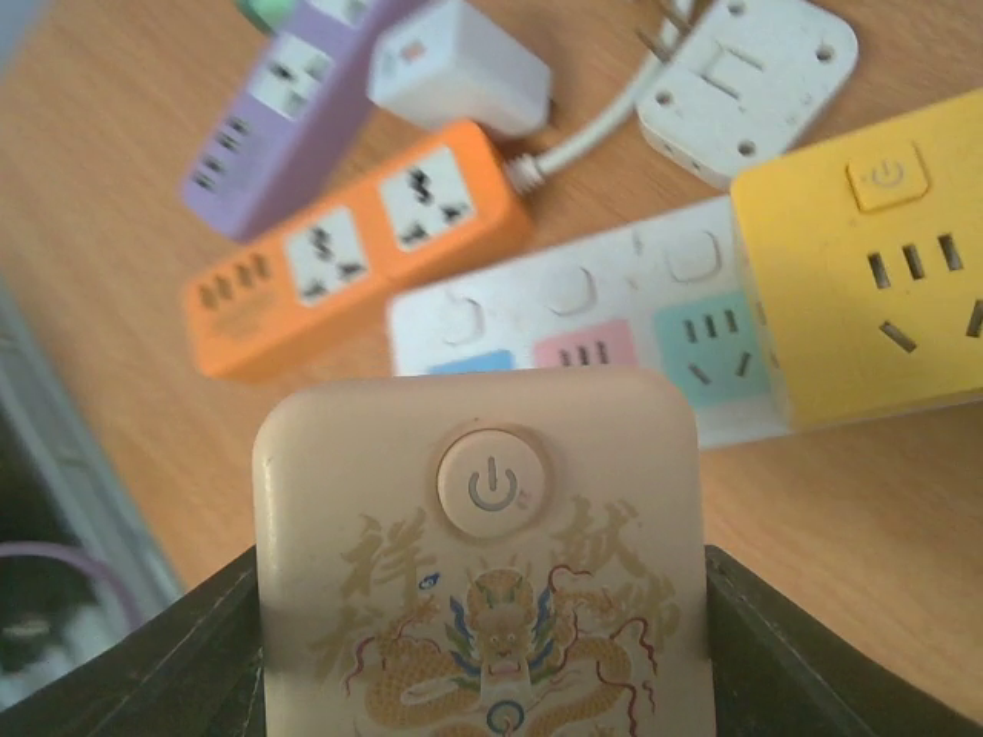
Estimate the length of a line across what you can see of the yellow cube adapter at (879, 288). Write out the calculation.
Real size ≈ 6.0 cm
Edges: (854, 132), (900, 410)
Apparent size = √((900 − 854)² + (410 − 132)²) = 282 px
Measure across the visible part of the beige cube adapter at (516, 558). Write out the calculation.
Real size ≈ 5.3 cm
Edges: (259, 573), (703, 548)
Apparent size = √((703 − 259)² + (573 − 548)²) = 445 px
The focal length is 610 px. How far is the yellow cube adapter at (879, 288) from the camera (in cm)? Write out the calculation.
Distance from the camera = focal length × real size / apparent size = 610 × 6.0 / 282 = 13.0 cm
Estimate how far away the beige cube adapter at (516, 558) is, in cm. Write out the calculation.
Distance from the camera = focal length × real size / apparent size = 610 × 5.3 / 445 = 7.3 cm
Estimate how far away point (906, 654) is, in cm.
18.3
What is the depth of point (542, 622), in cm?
6.9
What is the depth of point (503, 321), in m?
0.217
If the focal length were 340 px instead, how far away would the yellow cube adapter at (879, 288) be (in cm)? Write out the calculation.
Distance from the camera = focal length × real size / apparent size = 340 × 6.0 / 282 = 7.2 cm
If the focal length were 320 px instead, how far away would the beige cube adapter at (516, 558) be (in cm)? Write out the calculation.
Distance from the camera = focal length × real size / apparent size = 320 × 5.3 / 445 = 3.8 cm
